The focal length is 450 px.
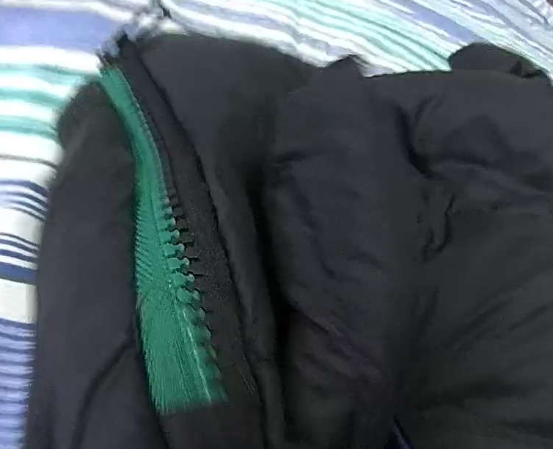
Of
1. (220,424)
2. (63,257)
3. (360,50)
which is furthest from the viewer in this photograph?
(360,50)

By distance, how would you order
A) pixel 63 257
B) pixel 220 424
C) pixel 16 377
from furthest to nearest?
1. pixel 16 377
2. pixel 63 257
3. pixel 220 424

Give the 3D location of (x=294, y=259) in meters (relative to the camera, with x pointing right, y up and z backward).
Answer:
(0.004, -0.008, -0.100)

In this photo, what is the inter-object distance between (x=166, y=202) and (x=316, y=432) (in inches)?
2.24

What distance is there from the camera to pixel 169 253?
8.9 centimetres

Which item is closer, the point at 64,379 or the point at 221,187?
the point at 64,379

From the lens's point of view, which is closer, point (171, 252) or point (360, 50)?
point (171, 252)

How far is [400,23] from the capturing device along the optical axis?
524 millimetres

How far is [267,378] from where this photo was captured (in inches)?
3.16

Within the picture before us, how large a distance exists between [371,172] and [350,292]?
0.032 m

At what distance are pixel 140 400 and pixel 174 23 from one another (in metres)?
0.342

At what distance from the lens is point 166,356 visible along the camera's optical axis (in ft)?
0.256

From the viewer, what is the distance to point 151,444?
0.230 ft

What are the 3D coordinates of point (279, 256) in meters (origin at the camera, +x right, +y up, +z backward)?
(0.001, -0.007, -0.101)

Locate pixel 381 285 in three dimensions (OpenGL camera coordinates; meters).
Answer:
(0.023, -0.013, -0.096)

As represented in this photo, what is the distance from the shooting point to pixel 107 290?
0.087 metres

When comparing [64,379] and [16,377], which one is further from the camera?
[16,377]

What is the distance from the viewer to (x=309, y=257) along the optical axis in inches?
3.95

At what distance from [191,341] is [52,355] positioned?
3.1 centimetres

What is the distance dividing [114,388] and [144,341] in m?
0.011

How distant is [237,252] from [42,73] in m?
0.194

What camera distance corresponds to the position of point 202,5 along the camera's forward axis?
1.251 ft

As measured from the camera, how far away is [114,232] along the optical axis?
95 millimetres
